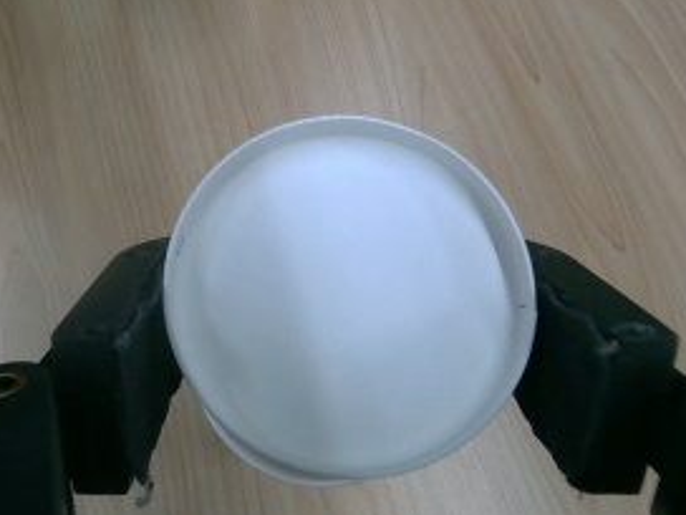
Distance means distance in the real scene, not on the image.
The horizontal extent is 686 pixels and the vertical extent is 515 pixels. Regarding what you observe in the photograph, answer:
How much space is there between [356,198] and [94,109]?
24.6 cm

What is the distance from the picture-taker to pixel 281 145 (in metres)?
0.078

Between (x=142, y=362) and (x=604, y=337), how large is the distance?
0.193 ft

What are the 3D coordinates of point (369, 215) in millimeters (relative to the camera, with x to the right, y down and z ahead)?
(4, -6, 78)

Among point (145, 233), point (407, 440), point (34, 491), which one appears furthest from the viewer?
point (145, 233)

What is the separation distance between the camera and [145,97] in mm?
279

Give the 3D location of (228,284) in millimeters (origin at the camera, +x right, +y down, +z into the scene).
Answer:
(-16, 4, 75)

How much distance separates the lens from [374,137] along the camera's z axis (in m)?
0.080

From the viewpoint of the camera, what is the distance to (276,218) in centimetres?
7.7

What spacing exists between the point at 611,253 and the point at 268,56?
201 millimetres

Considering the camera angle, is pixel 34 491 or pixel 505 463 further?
pixel 505 463

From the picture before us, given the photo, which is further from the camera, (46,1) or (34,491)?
(46,1)

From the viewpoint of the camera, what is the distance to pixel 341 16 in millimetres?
302

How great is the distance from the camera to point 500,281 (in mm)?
79

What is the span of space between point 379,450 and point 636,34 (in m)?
0.326

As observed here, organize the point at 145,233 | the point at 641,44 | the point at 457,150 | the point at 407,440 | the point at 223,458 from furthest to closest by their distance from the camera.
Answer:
the point at 641,44, the point at 457,150, the point at 145,233, the point at 223,458, the point at 407,440

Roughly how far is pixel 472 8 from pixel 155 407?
302 millimetres

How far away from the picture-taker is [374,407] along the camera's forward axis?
7.3 cm

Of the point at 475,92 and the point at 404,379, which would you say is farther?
the point at 475,92

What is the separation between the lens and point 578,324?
75 mm

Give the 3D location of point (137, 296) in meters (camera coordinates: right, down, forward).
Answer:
(-0.028, 0.005, 0.073)

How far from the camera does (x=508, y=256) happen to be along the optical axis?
8.0cm
